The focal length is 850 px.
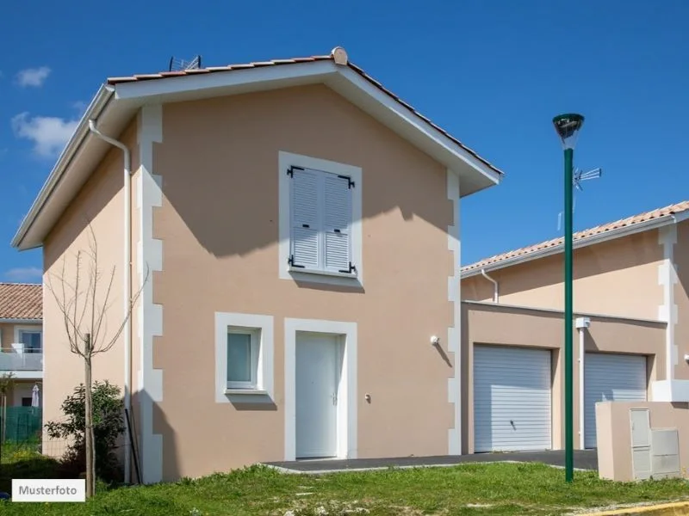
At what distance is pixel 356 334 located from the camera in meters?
14.2

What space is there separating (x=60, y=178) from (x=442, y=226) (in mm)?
6931

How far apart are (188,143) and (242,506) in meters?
5.73

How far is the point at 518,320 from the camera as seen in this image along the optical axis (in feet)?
54.6

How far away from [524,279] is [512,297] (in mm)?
629

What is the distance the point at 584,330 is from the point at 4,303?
32341mm

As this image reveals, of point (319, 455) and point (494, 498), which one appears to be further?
point (319, 455)

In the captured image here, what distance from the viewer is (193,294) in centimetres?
1244

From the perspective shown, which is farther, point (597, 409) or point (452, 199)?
point (452, 199)

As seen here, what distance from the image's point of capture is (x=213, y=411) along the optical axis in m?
12.4

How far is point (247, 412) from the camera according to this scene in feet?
41.8

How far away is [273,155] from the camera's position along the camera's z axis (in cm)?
1366

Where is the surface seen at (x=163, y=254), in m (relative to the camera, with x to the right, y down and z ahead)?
(-2.60, -0.04, 12.20)

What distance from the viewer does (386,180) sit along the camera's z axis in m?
15.0

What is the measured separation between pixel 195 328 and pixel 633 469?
6440mm

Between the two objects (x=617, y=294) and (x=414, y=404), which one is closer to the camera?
(x=414, y=404)

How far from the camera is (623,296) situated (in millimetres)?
19641

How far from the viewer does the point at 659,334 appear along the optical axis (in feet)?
62.1

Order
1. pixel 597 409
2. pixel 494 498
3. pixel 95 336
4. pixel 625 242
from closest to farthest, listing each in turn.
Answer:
pixel 494 498, pixel 597 409, pixel 95 336, pixel 625 242

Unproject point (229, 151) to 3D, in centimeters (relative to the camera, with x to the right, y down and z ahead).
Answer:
(-178, -165, 1315)

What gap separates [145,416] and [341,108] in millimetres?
6264

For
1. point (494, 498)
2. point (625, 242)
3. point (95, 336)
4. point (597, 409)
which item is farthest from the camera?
point (625, 242)

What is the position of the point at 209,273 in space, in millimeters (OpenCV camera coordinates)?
(-2005, 224, 12648)
